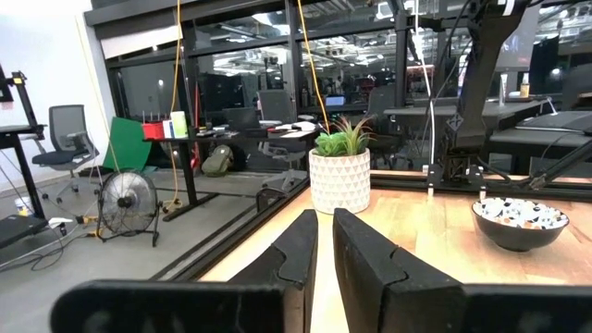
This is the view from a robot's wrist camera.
Give me the range from the camera to point (x=338, y=228). [metres] Just the number. 0.09
Which is nearer to the camera, would you say: point (x=235, y=210) or point (x=344, y=258)? point (x=344, y=258)
Please tell me whether point (x=389, y=77) or point (x=238, y=254) is farther from the camera. point (x=389, y=77)
